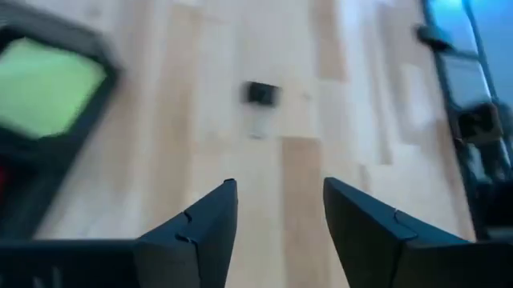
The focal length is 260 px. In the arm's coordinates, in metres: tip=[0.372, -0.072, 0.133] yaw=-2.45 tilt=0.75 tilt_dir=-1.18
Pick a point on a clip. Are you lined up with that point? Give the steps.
Clip: at (260, 94)
Spot straight below the gripper: (229, 219)
Error right in the picture: about 0.024 m
Error up in the picture: about 0.123 m
Picture right, in the arm's axes = (cos(yaw), sin(yaw)) = (cos(-2.45), sin(-2.45)) = (-0.770, -0.638)
Picture up, in the arm's axes = (-sin(yaw), cos(yaw)) = (0.638, -0.770)
Move = error right * picture right + error up * picture up = 0.024 * (-0.770, -0.638) + 0.123 * (0.638, -0.770) = (0.060, -0.110) m
Target = tip + move = (0.372, -0.072) + (0.060, -0.110) = (0.432, -0.182) m
Distance to move = sqrt(0.060^2 + (-0.110)^2) = 0.125 m
Lined up (within 0.02 m)? 0.125 >= 0.02, so no
